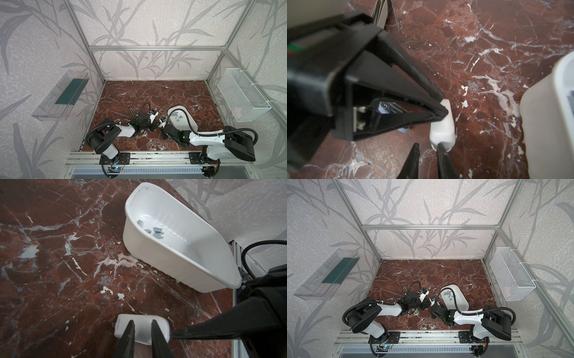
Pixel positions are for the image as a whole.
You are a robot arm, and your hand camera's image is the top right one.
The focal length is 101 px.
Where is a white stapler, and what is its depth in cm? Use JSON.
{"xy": [442, 128], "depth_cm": 9.8}
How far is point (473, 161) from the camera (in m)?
0.13
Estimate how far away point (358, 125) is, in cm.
7.0
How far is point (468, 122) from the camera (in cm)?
14.3
